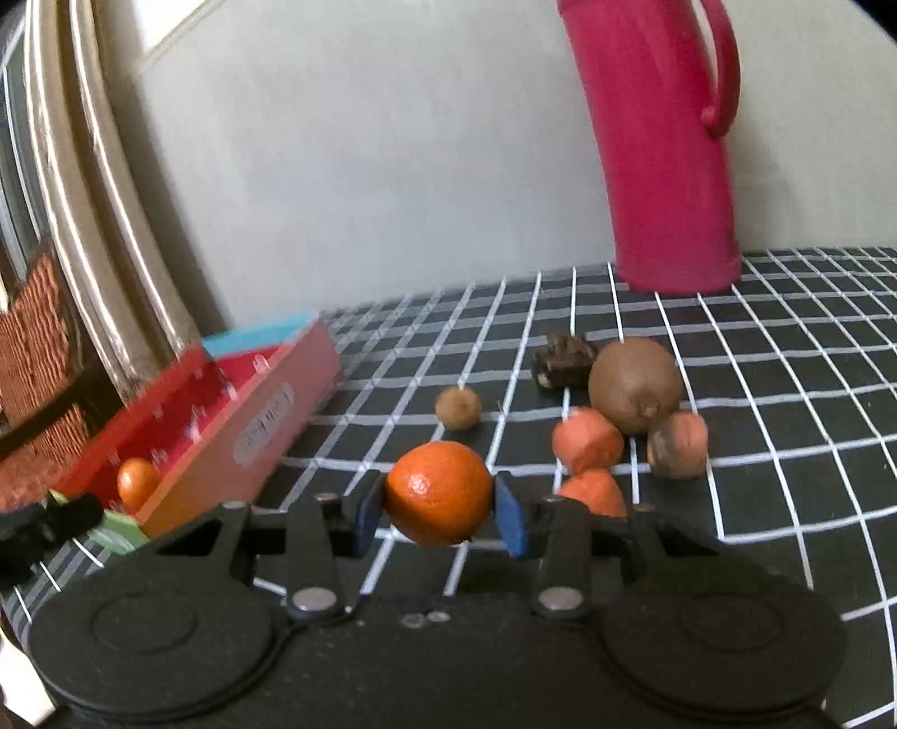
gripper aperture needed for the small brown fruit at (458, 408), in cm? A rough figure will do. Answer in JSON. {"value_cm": 3}
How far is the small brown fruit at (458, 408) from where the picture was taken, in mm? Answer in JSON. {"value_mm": 248}
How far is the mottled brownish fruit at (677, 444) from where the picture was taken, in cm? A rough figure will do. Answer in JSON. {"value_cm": 16}
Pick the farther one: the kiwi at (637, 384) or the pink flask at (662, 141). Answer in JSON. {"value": "pink flask"}
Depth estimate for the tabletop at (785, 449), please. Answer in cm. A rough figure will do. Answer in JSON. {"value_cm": 16}
